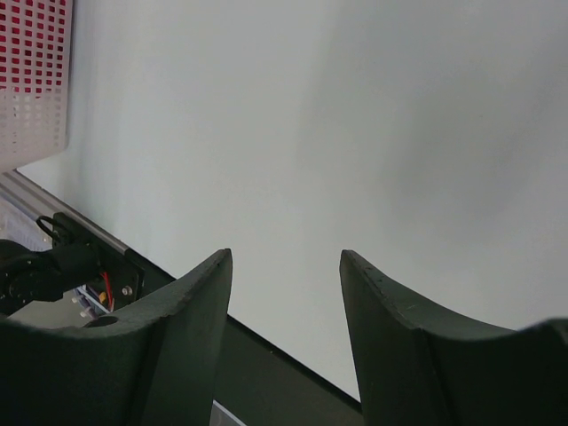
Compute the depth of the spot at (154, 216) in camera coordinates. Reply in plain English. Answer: From the lens, the spot at (154, 216) is about 44.4 cm away.
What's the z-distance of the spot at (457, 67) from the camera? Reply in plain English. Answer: The range from the camera to the spot at (457, 67) is 25.1 cm.
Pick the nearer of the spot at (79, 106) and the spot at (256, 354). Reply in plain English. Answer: The nearer to the camera, of the spot at (79, 106) and the spot at (256, 354), is the spot at (256, 354).
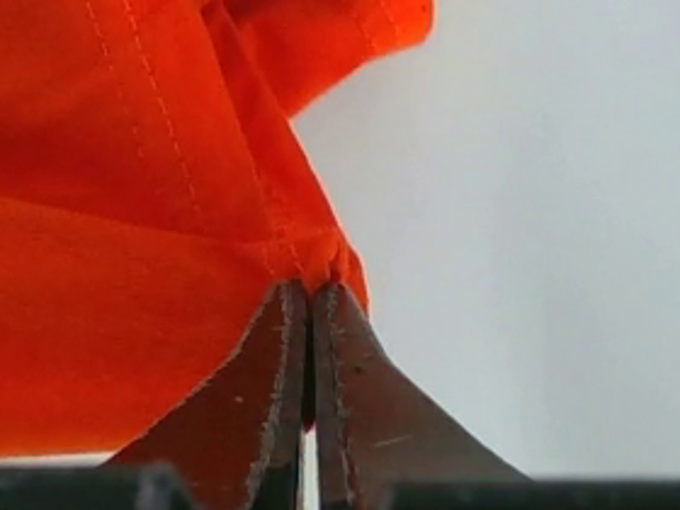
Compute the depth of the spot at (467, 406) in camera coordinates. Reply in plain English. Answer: From the lens, the spot at (467, 406) is about 26.5 cm away.
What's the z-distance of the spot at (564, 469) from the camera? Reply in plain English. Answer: The range from the camera to the spot at (564, 469) is 28.3 cm.
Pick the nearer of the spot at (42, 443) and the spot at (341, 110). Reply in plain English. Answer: The nearer to the camera, of the spot at (42, 443) and the spot at (341, 110), is the spot at (42, 443).
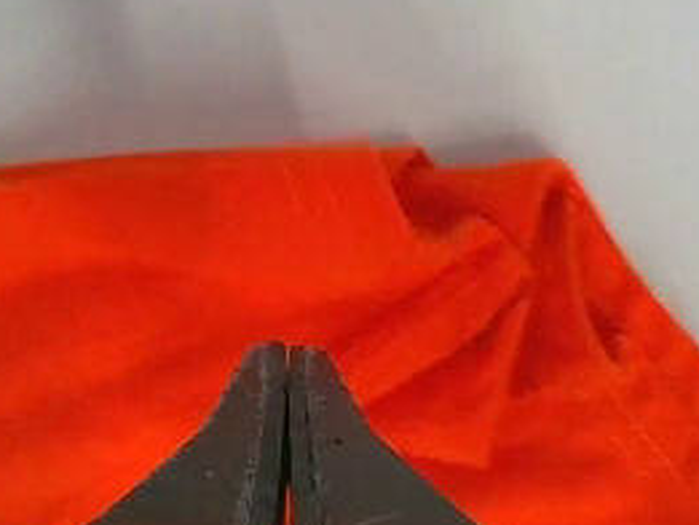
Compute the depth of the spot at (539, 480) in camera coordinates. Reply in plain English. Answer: From the lens, the spot at (539, 480) is about 24.3 cm away.
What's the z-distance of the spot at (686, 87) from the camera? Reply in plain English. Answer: The range from the camera to the spot at (686, 87) is 24.2 cm.
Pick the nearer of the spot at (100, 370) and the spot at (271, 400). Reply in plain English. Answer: The nearer to the camera, of the spot at (100, 370) and the spot at (271, 400), is the spot at (271, 400).
